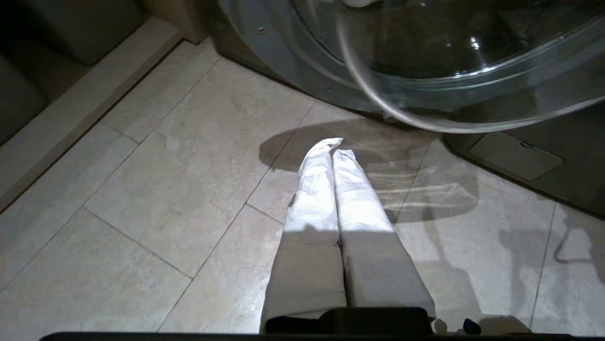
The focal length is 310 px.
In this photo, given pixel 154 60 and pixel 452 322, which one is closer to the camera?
pixel 452 322

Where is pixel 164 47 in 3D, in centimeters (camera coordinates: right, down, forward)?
(-42.6, -39.8, 93.3)

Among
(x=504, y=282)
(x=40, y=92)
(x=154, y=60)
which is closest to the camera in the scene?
(x=504, y=282)

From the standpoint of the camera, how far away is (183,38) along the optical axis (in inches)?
38.88

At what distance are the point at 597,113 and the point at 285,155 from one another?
647 millimetres

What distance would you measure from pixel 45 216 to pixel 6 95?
0.979 ft

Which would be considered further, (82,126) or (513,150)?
(82,126)

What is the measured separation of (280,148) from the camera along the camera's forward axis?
835 millimetres

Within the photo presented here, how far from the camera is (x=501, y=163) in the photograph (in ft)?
2.503

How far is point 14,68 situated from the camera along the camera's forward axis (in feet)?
2.357

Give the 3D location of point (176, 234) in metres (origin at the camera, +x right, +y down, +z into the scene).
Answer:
(-0.302, 0.137, 0.727)

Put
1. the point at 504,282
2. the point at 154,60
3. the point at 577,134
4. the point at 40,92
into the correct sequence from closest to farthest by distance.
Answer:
the point at 577,134 → the point at 504,282 → the point at 40,92 → the point at 154,60

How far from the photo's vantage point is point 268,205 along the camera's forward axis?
766 mm

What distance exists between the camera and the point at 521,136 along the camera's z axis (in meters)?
0.667

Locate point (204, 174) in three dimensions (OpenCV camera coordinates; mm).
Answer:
(-255, -7, 797)

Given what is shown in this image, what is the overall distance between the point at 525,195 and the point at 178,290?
88.1 centimetres

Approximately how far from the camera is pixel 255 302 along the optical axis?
67.1 cm

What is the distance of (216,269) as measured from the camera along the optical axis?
0.695 metres

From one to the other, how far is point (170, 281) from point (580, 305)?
915mm

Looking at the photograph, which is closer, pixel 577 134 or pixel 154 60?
pixel 577 134

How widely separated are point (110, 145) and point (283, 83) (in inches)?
20.14

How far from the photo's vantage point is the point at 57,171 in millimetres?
787

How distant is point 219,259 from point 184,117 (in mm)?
419
